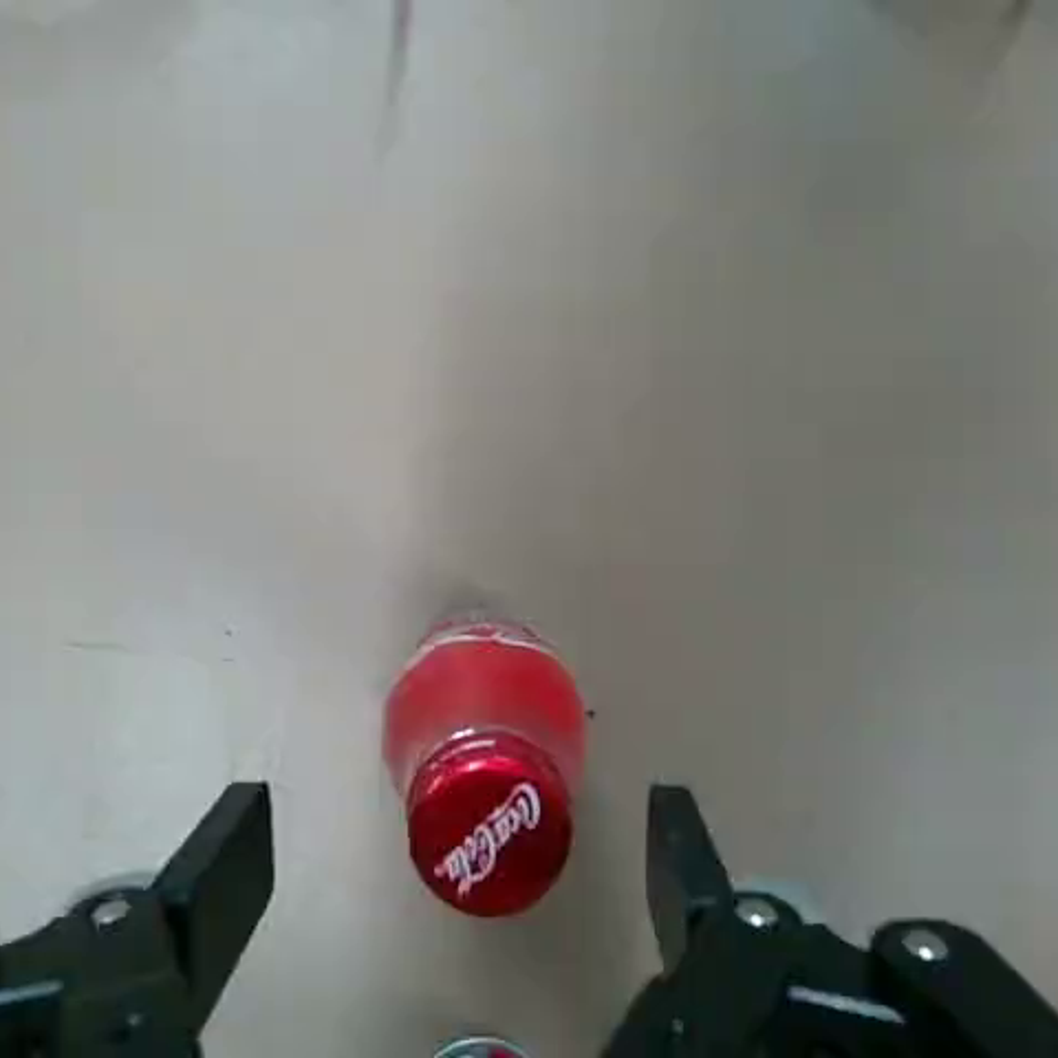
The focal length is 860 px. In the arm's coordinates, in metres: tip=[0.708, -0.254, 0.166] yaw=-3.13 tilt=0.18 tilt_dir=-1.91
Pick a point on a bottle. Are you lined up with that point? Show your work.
Bottle: at (483, 732)
Where the gripper would land: (463, 818)
Offset right in the image ≈ 0.004 m
Offset up in the image ≈ 0.017 m
Image right, in the arm's axes = (cos(yaw), sin(yaw)) = (cos(-3.13), sin(-3.13)) = (-1.000, -0.012)
Image up, in the arm's axes = (-sin(yaw), cos(yaw)) = (0.012, -1.000)
Move = offset right × image right + offset up × image up = 0.004 × (-1.000, -0.012) + 0.017 × (0.012, -1.000) = (-0.004, -0.017) m
New position = tip + move = (0.708, -0.254) + (-0.004, -0.017) = (0.704, -0.271) m
Length of the move = √((-0.004)² + (-0.017)²) = 0.017 m
Lined up (within 0.02 m)? 0.017 < 0.02, so yes
